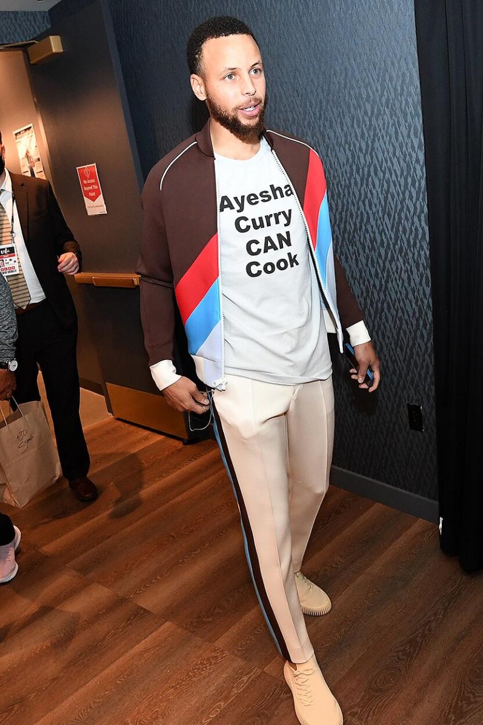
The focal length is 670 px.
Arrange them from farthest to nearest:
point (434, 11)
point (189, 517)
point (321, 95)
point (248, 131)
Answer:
1. point (189, 517)
2. point (321, 95)
3. point (434, 11)
4. point (248, 131)

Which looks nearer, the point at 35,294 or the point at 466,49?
the point at 466,49

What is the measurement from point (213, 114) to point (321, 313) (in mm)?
559

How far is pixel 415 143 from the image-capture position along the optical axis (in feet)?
7.02

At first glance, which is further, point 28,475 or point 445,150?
point 28,475

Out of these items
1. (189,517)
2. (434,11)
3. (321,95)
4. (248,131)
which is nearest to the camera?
(248,131)

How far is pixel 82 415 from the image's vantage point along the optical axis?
4270 mm

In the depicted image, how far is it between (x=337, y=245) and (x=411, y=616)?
1.33 metres

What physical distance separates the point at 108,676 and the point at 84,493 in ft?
3.86

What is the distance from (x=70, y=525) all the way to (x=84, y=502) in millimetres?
197

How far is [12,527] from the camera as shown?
2.65 metres

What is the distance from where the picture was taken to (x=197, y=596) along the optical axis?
2304 millimetres

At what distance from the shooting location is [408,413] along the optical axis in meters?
2.51

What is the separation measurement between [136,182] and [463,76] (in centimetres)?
171

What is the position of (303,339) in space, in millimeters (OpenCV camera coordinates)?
(155, -56, 1673)

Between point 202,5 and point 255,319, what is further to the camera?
point 202,5

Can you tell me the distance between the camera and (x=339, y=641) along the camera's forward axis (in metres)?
1.99

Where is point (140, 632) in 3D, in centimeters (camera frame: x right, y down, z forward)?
(-33, 88, 218)

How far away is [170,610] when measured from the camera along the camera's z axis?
2.26 metres

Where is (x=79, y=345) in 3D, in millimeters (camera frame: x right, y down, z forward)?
(-1126, -119, 4728)

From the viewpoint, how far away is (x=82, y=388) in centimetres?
491

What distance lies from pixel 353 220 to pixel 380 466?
97 centimetres

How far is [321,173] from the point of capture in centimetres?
176
